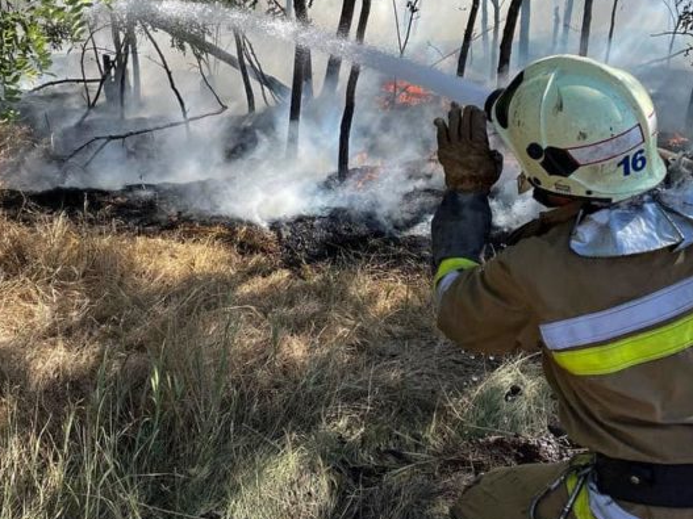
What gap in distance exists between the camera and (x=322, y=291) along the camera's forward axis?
5.01 meters

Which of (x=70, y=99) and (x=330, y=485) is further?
(x=70, y=99)

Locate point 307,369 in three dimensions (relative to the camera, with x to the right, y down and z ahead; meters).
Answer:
(-0.18, 0.48, 3.75)

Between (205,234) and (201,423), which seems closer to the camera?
(201,423)

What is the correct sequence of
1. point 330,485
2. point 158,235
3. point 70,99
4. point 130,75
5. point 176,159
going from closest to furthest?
point 330,485
point 158,235
point 176,159
point 70,99
point 130,75

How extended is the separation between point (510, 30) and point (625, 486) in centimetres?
707

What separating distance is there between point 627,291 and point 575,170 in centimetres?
34

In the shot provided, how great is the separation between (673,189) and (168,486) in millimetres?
1993

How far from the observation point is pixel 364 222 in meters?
6.74

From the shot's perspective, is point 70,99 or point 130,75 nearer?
point 70,99

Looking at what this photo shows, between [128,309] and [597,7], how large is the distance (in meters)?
27.6

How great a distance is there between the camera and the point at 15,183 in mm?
6914

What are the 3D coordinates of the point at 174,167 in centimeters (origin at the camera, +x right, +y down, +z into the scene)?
(-183, -98, 874)

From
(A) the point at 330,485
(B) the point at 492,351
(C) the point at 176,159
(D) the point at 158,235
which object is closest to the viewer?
(B) the point at 492,351

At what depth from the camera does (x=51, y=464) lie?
300 cm

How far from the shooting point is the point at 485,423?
11.6 ft

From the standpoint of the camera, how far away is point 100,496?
292 cm

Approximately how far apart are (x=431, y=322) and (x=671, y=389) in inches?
90.9

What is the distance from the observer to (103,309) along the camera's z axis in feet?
14.0

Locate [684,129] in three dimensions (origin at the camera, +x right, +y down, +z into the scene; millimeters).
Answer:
(4926, -1919, 12292)

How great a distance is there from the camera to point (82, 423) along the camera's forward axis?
3254 mm

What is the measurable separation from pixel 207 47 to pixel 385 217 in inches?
107

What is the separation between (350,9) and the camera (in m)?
7.16
